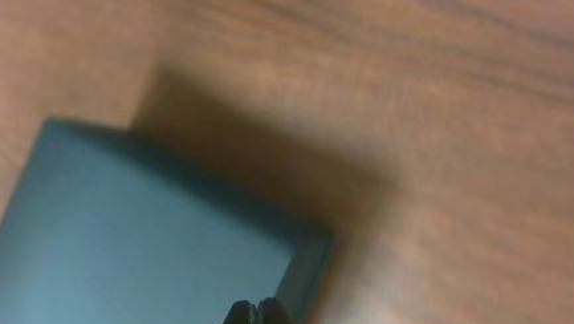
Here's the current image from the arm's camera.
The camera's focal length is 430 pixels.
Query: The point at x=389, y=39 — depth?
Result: approx. 28.3 cm
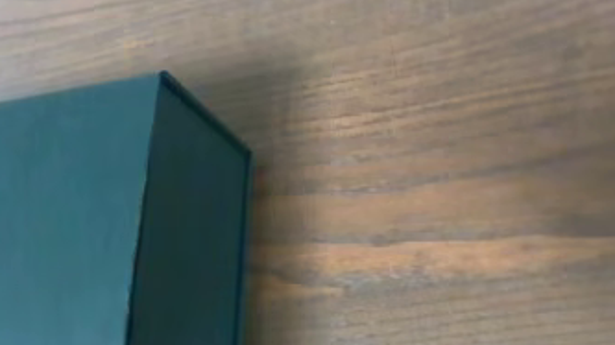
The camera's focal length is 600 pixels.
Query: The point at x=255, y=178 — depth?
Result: approx. 30.9 cm
